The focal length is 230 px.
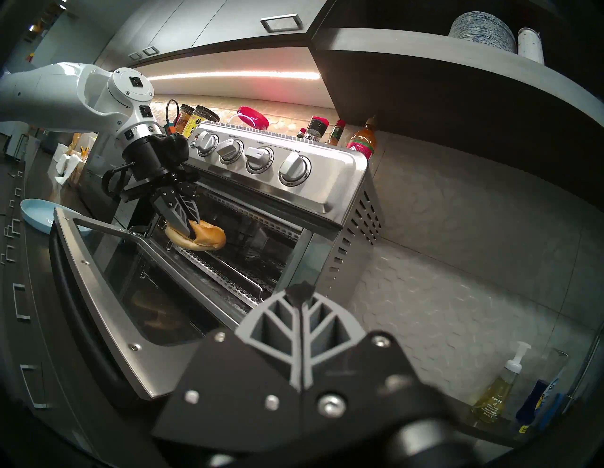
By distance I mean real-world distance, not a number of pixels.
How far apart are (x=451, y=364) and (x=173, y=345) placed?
623 millimetres

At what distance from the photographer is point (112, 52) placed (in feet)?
3.943

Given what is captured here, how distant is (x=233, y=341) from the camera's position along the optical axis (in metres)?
0.074

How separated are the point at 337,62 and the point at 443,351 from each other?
2.445 feet

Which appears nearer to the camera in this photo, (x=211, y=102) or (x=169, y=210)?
(x=169, y=210)

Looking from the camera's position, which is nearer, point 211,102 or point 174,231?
point 174,231

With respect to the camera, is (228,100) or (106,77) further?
(228,100)

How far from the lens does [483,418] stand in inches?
14.69

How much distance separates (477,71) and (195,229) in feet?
1.862

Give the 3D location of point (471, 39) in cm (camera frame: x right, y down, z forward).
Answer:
(37.3, -40.6, 37.7)

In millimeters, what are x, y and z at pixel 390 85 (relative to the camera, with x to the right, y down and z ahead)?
(211, -329, 491)

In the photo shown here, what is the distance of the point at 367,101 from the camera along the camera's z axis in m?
0.590

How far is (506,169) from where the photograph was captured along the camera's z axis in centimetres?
52.6

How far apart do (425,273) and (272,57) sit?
0.723 m

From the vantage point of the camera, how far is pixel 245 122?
79.2cm

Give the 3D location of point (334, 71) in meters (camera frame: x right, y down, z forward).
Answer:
(0.087, -0.386, 0.533)

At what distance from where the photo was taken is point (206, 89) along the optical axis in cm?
104.9

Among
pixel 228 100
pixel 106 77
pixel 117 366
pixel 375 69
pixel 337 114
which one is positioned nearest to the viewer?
pixel 117 366

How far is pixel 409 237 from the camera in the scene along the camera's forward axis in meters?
0.605

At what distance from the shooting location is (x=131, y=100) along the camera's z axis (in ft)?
0.993

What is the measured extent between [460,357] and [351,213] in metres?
0.500

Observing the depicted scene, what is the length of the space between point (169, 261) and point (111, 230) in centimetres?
12.7

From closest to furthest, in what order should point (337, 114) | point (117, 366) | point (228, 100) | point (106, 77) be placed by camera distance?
point (117, 366) → point (106, 77) → point (337, 114) → point (228, 100)
